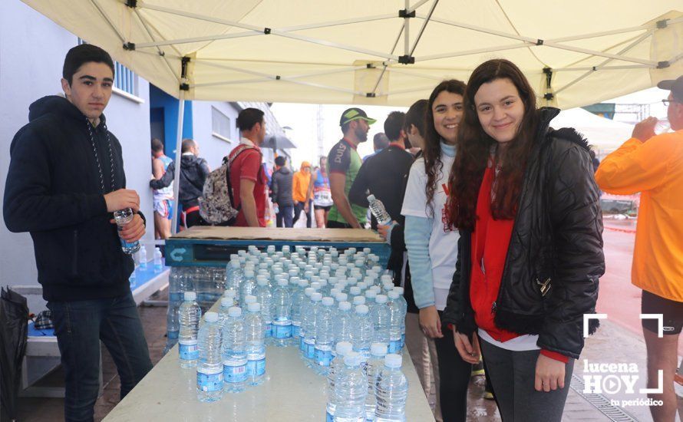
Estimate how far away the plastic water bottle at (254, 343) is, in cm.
156.5
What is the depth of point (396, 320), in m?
1.907
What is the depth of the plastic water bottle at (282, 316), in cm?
197.3
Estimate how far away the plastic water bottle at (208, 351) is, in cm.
148.8
